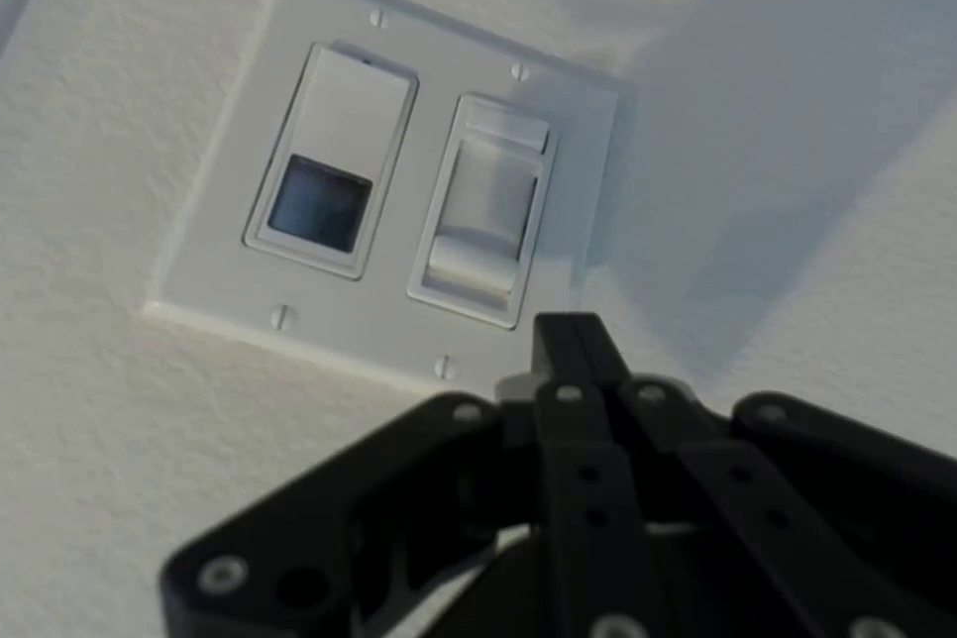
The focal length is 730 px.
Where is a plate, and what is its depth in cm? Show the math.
Pixel: (425, 143)
Endpoints: (215, 135), (584, 272)
Size in pixels = √((584 - 215)² + (272 - 135)²) = 394 px
True size ≈ 11.4 cm
Depth = focal length · true size / size in pixels = 730 · 11.4 / 394 = 21.1 cm
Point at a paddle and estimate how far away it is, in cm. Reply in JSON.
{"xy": [351, 113], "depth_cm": 21.2}
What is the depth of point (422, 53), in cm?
22.4
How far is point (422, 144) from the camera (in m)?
0.215
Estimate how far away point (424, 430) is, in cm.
11.5
